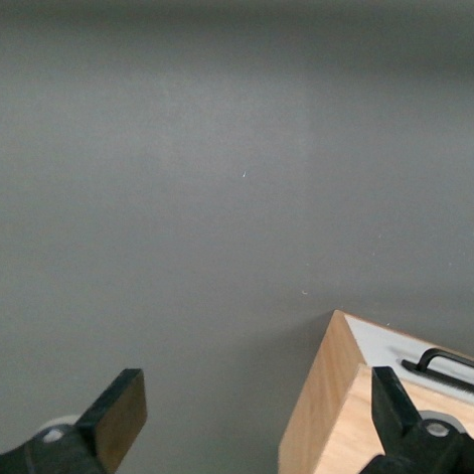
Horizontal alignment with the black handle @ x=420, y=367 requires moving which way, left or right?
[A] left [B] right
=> B
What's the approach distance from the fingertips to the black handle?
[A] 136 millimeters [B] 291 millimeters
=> B
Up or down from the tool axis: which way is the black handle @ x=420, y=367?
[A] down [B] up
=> A
